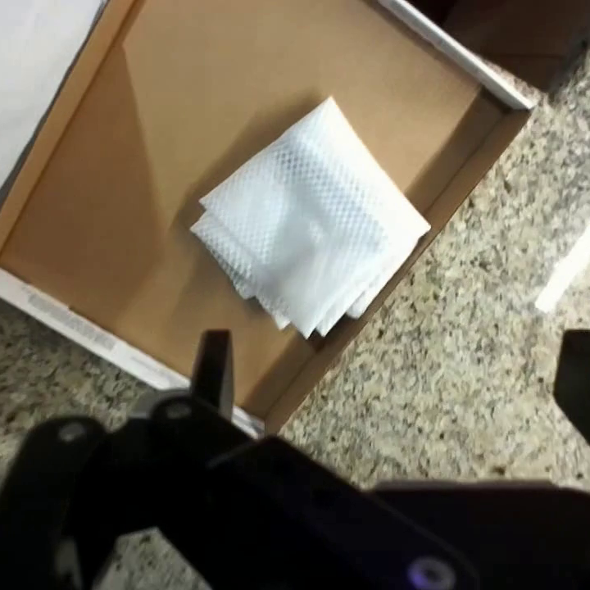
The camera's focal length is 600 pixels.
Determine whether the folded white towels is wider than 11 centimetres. yes
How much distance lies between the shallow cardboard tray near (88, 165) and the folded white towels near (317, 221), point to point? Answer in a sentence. The actual distance between the shallow cardboard tray and the folded white towels is close to 21.3 centimetres.
